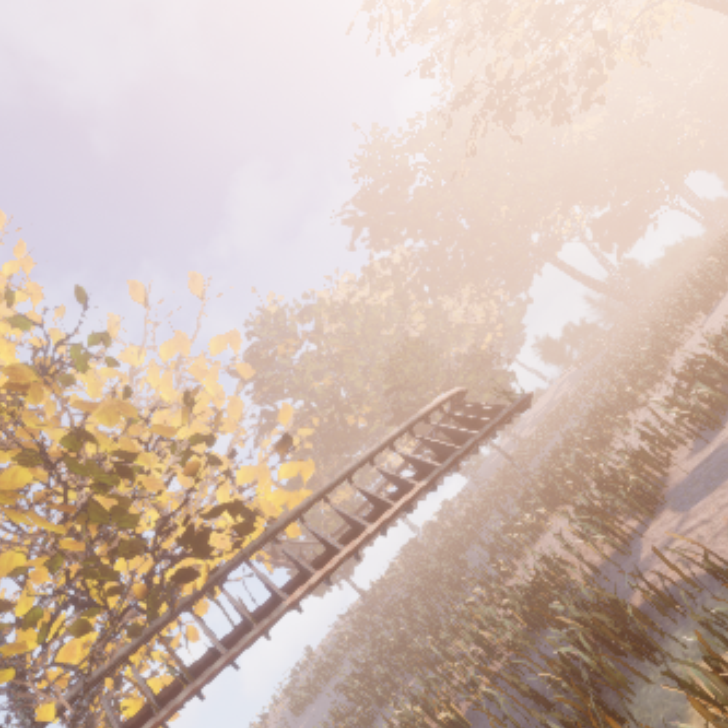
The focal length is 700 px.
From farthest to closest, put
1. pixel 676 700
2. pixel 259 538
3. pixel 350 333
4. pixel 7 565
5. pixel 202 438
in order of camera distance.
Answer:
1. pixel 350 333
2. pixel 259 538
3. pixel 202 438
4. pixel 7 565
5. pixel 676 700

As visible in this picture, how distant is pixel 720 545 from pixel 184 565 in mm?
10995

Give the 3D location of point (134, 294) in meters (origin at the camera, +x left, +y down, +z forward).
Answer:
(5.58, -1.66, 16.34)

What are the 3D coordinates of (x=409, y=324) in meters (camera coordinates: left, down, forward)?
(-3.46, -3.18, 59.27)

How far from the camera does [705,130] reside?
80.2 meters

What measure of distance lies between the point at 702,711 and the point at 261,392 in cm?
5998

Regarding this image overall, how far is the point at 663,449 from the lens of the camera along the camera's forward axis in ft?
64.7

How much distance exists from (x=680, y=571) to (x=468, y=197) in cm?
5781

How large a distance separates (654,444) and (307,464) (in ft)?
32.0

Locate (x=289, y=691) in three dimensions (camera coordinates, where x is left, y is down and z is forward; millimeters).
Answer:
(6802, 28859, 60154)

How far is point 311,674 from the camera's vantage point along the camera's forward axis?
5516cm

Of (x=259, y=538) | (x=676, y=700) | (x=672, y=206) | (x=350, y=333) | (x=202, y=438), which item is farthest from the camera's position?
(x=672, y=206)

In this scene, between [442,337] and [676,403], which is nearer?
[676,403]

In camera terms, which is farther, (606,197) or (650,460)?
(606,197)

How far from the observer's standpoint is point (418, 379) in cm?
4638

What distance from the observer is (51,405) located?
12.0m

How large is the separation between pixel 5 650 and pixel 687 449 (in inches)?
640

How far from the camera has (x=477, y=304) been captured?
65368mm

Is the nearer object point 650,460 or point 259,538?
point 259,538

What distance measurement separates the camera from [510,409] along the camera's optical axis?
20.5 meters

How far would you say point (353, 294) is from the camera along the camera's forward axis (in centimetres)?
6453

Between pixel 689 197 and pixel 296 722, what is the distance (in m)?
68.5

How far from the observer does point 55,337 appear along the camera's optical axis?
13.0 metres
